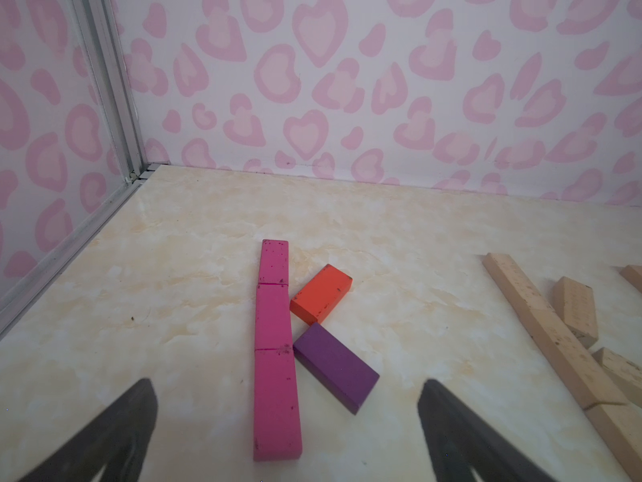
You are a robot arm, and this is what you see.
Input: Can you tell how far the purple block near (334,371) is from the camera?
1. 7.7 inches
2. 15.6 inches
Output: 1
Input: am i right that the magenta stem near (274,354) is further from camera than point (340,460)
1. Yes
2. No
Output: 1
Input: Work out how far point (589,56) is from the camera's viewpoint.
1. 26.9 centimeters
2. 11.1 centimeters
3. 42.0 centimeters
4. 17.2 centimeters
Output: 3
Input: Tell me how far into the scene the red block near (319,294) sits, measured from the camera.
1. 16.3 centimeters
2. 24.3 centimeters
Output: 2
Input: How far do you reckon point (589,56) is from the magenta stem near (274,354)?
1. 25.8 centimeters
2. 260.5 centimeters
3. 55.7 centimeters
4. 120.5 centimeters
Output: 3
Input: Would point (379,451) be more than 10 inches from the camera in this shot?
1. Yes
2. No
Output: 2
